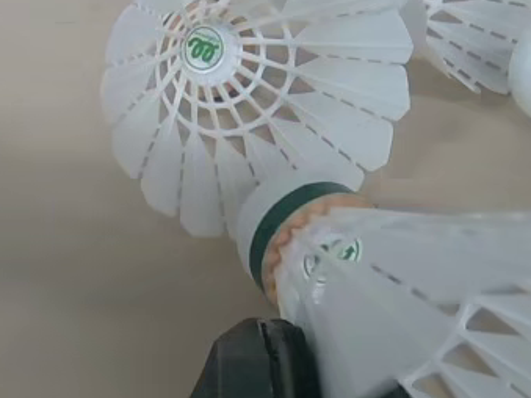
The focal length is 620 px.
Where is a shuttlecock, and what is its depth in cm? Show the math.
Pixel: (259, 50)
Edge pixels: (106, 117), (398, 14)
Apparent span = √((398 − 106)² + (117 − 14)²) = 310 px
Physical span ≈ 6.7 cm
Distance from the camera = focal length × physical span / apparent span = 620 × 6.7 / 310 = 13.4 cm
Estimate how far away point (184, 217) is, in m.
0.137
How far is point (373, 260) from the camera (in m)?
0.095
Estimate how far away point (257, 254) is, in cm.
11.5
